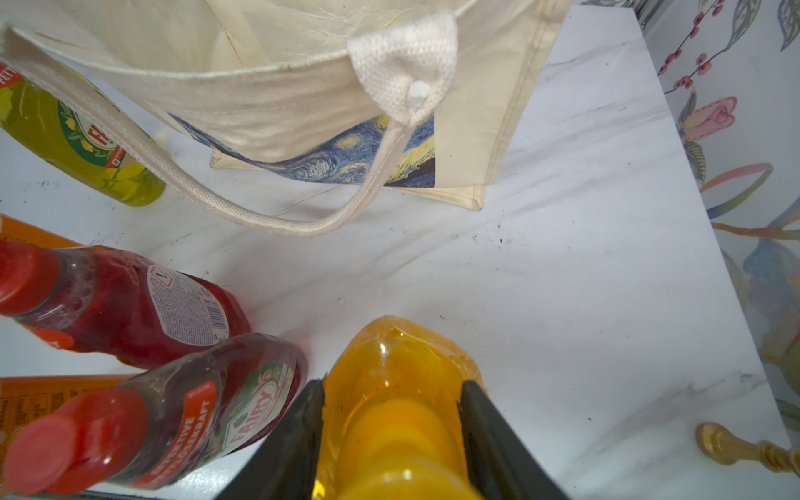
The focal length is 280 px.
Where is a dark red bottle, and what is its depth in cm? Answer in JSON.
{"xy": [134, 433], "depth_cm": 10.7}
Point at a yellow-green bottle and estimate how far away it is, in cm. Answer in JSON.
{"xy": [65, 143], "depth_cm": 26.2}
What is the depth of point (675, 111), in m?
0.47
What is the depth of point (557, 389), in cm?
28.4
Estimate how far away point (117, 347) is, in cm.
16.0
